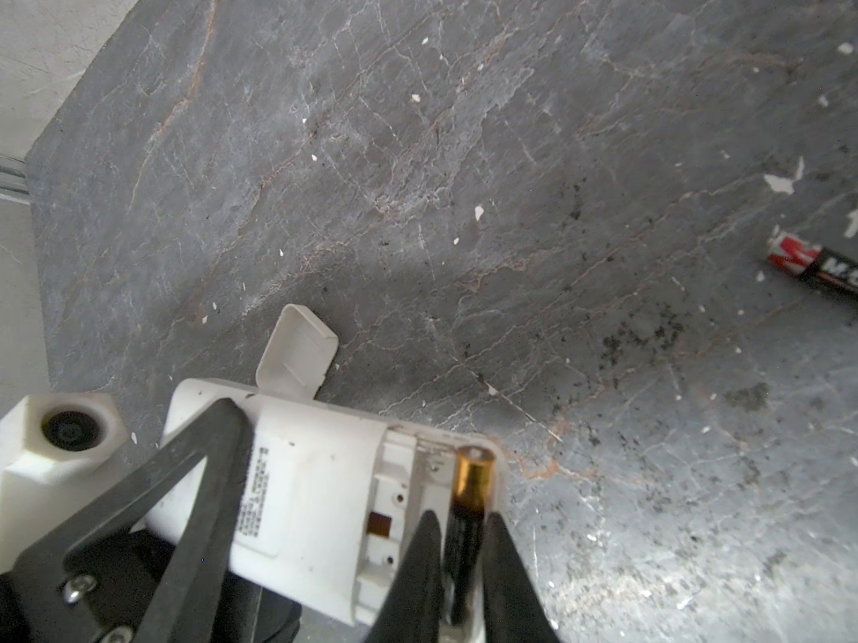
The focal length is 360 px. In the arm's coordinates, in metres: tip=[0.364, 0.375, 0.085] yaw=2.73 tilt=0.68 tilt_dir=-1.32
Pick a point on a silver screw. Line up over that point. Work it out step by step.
Silver screw: at (81, 583)
Spot straight below the gripper: (459, 528)
Error right in the picture ≈ -0.107 m
Error up in the picture ≈ -0.022 m
Picture right, in the arm's axes = (cos(yaw), sin(yaw)) = (cos(2.73), sin(2.73)) = (-0.916, 0.400)
Picture up, in the arm's axes = (-sin(yaw), cos(yaw)) = (-0.400, -0.916)
Move = error right × picture right + error up × picture up = -0.107 × (-0.916, 0.400) + (-0.022) × (-0.400, -0.916) = (0.107, -0.023) m
New position = tip + move = (0.364, 0.375) + (0.107, -0.023) = (0.471, 0.352) m
Distance to move = √(0.107² + (-0.023)²) = 0.109 m
Lined up before the move (within 0.02 m)? 0.109 ≥ 0.02, so no
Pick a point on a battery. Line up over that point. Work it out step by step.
Battery: at (821, 266)
Spot straight below the gripper: (459, 528)
Error right in the picture ≈ 0.096 m
Error up in the picture ≈ 0.067 m
Picture right, in the arm's axes = (cos(yaw), sin(yaw)) = (cos(2.73), sin(2.73)) = (-0.916, 0.400)
Picture up, in the arm's axes = (-sin(yaw), cos(yaw)) = (-0.400, -0.916)
Move = error right × picture right + error up × picture up = 0.096 × (-0.916, 0.400) + 0.067 × (-0.400, -0.916) = (-0.115, -0.023) m
New position = tip + move = (0.364, 0.375) + (-0.115, -0.023) = (0.249, 0.352) m
Distance to move = √((-0.115)² + (-0.023)²) = 0.117 m
Lined up before the move (within 0.02 m)? 0.117 ≥ 0.02, so no
